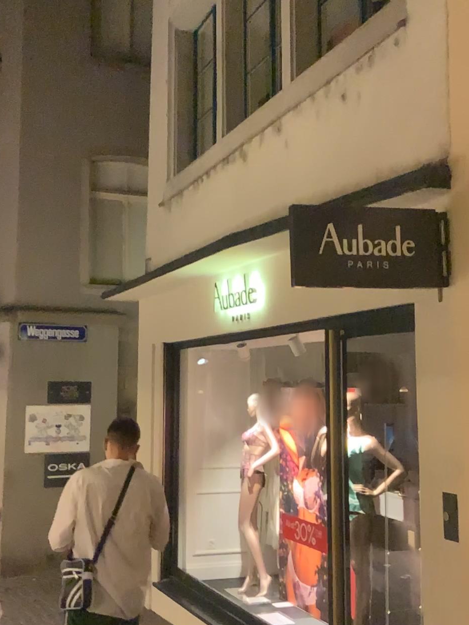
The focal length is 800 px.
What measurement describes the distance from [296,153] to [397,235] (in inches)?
54.7

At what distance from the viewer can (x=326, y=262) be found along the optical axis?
3641 mm

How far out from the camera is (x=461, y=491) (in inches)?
140

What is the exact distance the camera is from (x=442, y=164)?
12.4 feet

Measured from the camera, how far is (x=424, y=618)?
3.70m

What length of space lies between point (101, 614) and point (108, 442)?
81cm

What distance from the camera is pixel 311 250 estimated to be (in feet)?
12.2

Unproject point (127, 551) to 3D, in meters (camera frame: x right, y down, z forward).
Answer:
(-0.51, 1.14, 3.85)

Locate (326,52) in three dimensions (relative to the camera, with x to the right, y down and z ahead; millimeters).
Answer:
(549, -1552, 4744)

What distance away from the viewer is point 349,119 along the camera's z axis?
4.54 metres

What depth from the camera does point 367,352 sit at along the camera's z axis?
4992mm

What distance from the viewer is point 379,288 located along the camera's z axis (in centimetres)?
370

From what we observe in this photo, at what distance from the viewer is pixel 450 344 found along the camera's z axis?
12.0 ft

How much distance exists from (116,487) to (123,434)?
267 millimetres

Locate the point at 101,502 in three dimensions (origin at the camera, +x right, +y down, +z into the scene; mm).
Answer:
(-644, 919, 3885)
